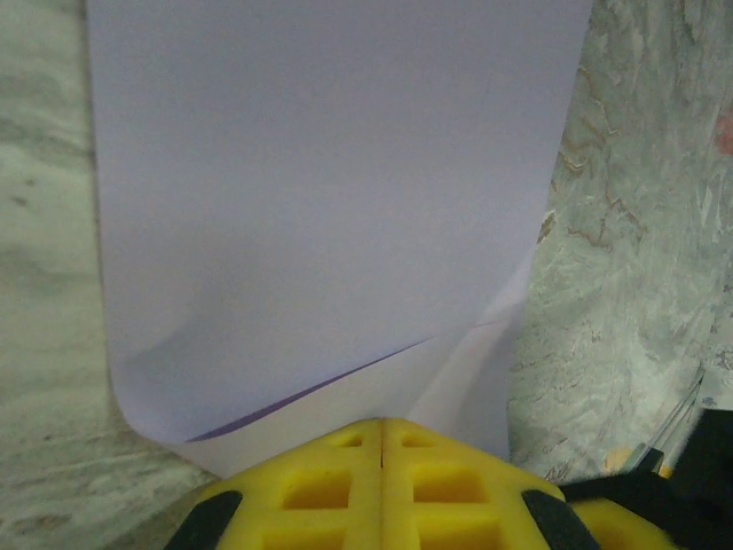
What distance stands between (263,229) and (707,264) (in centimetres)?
40.0

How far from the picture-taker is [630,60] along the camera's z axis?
0.138 m

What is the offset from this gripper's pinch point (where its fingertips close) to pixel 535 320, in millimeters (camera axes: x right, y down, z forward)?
(49, -21, 45)

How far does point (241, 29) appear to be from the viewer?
53mm

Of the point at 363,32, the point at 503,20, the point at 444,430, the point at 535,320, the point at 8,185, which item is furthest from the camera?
the point at 535,320

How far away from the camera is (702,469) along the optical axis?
0.110 meters

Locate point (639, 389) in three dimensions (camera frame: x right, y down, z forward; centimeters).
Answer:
(17.4, 7.3, 28.9)

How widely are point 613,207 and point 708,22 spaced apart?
9.8 centimetres

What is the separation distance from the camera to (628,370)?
250mm

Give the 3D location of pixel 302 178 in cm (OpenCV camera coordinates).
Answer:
(-1.0, -1.4, 6.6)

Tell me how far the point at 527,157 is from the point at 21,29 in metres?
0.099

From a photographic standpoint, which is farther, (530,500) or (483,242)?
(483,242)

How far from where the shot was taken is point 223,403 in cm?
6.6

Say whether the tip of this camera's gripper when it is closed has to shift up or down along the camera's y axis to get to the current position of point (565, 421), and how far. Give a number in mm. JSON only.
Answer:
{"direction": "down", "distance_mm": 26}

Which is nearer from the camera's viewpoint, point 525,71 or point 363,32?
point 363,32

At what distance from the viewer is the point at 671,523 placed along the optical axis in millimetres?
94

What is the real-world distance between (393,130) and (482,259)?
0.043 meters

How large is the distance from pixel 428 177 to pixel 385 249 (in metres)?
0.017

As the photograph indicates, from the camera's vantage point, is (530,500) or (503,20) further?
(503,20)

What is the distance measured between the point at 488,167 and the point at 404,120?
2.9 centimetres

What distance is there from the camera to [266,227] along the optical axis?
0.208 feet

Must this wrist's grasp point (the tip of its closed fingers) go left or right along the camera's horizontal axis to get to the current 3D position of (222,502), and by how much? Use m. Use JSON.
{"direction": "left", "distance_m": 0.022}

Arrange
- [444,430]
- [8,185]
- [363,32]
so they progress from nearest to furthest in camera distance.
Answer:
[8,185] < [363,32] < [444,430]

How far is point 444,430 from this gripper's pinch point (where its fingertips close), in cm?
2.7

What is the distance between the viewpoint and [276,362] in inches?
2.78

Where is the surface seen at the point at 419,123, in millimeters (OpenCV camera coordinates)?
(9, -27, 80)

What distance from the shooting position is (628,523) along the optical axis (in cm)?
9.5
